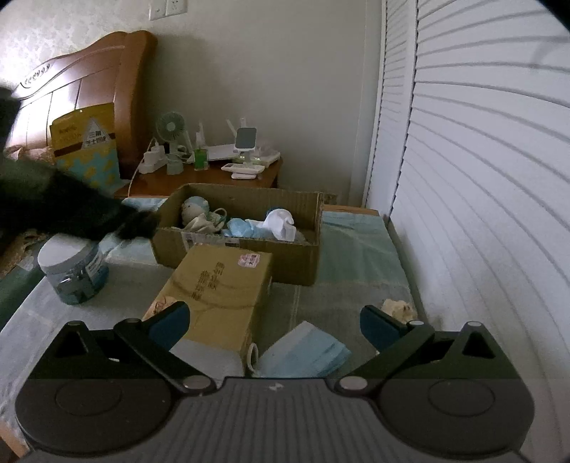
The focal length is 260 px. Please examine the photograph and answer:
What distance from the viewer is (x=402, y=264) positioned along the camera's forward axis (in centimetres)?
40.3

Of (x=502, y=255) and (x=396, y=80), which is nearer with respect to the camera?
(x=502, y=255)

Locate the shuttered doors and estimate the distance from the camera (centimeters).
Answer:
(481, 178), 19.1 centimeters

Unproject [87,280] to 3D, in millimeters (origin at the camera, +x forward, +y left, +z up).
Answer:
(284, 248, -48)

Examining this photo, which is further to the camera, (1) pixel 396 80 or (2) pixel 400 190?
(1) pixel 396 80

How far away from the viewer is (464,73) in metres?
0.191

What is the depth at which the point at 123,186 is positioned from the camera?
0.766m

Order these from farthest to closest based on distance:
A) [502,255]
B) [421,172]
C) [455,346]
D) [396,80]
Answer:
[396,80] → [421,172] → [502,255] → [455,346]

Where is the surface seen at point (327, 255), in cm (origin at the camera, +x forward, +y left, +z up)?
(37.4, -7.4, -1.6)

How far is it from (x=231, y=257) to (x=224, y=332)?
0.310 ft

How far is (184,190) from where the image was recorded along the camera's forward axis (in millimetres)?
416

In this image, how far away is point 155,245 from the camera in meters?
0.330

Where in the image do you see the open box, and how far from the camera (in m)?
(285, 260), 0.304 m

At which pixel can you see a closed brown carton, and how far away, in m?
(217, 296), 0.229 m

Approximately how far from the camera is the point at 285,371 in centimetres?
20.0

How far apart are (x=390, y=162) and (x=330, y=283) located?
46.5 cm

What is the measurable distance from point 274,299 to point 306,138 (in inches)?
30.87

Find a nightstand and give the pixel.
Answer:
[214, 180]

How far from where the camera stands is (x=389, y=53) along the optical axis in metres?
0.595

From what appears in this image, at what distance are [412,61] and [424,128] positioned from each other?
0.138 m

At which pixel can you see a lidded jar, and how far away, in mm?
(73,272), 266 mm

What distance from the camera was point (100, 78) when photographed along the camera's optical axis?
74.4cm
